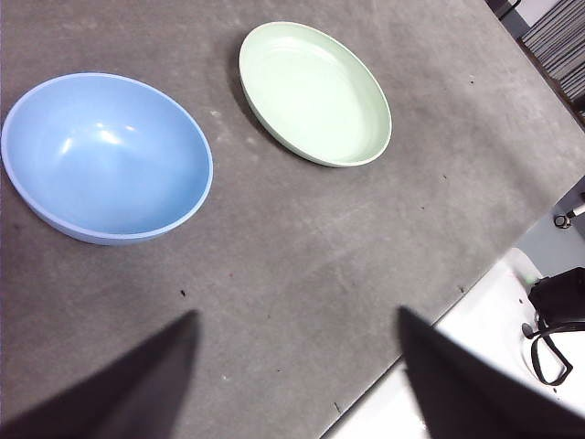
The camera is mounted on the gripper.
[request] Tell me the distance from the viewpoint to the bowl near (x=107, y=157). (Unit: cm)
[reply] 33.2 cm.
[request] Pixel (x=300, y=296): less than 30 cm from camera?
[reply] No.
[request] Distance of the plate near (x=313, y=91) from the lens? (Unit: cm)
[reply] 50.1 cm.
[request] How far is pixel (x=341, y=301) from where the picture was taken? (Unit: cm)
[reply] 39.5 cm.
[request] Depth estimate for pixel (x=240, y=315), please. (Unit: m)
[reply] 0.341 m.
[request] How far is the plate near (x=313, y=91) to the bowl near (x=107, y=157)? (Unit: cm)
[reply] 26.2 cm.
